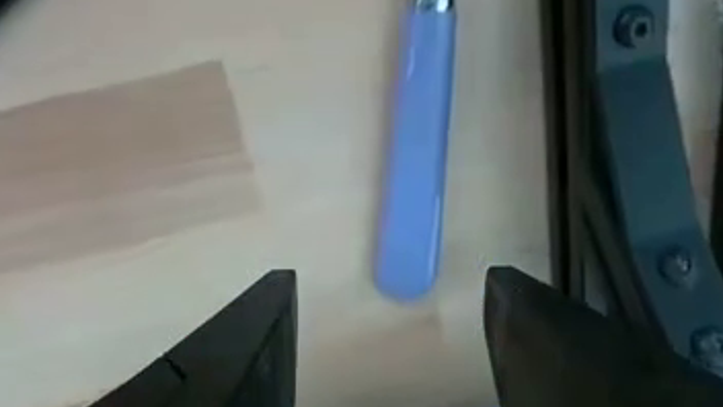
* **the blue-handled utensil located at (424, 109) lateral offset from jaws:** Right by 10mm.
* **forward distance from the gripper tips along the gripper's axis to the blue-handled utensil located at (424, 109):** 76mm.
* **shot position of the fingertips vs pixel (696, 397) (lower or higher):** Higher.
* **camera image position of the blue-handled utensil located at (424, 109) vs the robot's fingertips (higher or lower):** Higher.
